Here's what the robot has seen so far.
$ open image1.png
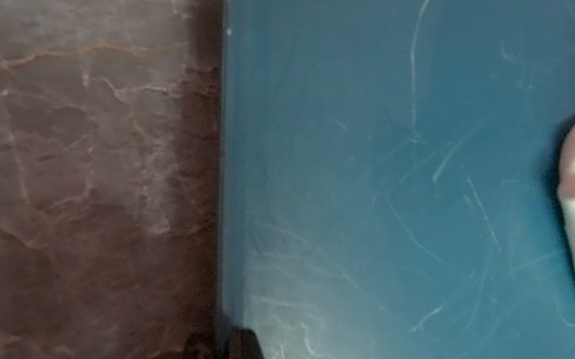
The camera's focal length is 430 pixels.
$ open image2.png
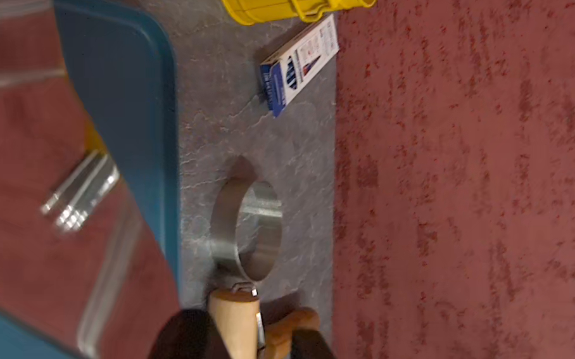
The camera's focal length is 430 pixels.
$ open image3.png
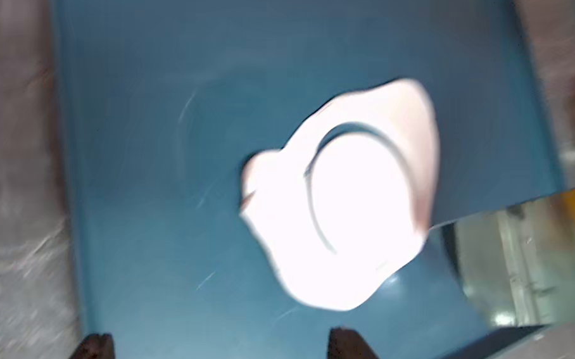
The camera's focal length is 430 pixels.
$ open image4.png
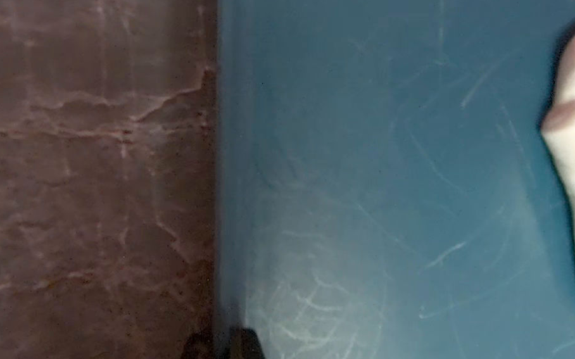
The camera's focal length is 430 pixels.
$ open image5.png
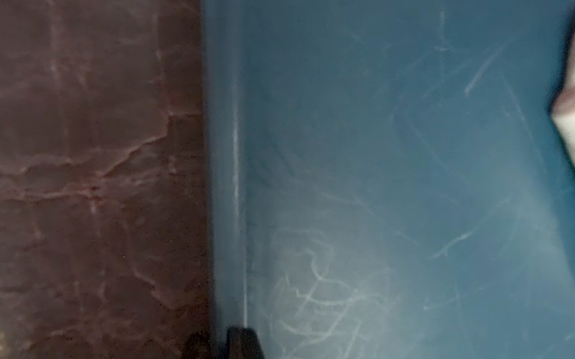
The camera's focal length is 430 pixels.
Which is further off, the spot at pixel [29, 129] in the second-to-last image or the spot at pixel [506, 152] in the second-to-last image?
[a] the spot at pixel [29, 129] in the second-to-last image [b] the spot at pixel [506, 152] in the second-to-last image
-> b
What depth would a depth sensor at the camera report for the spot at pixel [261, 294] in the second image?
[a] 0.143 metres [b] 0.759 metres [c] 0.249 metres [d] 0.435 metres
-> d
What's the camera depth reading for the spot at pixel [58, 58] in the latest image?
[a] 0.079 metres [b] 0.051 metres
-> a
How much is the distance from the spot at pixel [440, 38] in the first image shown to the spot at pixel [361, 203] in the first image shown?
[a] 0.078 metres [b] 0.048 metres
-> b
